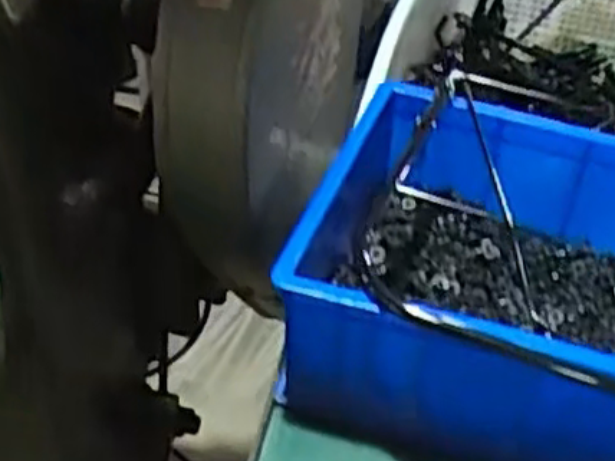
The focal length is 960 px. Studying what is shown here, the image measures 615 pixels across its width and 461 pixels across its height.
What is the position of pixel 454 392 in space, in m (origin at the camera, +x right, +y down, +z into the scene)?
(0.109, 0.120, 0.702)

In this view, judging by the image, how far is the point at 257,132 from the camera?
0.77 m

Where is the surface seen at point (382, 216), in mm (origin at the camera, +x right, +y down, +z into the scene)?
(69, -13, 882)

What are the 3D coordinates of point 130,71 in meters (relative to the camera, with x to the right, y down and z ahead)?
(-0.148, -0.133, 0.835)

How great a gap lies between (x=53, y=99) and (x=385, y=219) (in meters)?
0.32

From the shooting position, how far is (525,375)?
66.7 cm

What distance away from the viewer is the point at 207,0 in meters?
0.72

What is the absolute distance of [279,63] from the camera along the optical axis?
29.16 inches

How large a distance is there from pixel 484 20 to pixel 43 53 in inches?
50.33

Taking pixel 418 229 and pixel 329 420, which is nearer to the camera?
pixel 329 420

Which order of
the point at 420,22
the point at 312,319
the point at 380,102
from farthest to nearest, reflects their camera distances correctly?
1. the point at 420,22
2. the point at 380,102
3. the point at 312,319

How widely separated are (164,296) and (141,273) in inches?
1.65

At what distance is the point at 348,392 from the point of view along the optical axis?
749mm

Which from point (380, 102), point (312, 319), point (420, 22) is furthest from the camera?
point (420, 22)

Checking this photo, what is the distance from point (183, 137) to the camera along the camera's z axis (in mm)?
824

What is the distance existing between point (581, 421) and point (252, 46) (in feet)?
1.17

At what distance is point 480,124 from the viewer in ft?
2.90

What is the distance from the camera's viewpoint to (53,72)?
87.2 cm

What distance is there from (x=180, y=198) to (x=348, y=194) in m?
0.15

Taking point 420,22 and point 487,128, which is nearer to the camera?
point 487,128

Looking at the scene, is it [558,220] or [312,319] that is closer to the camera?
[312,319]

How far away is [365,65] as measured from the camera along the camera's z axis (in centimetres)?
190.5

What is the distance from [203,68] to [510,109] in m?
0.28
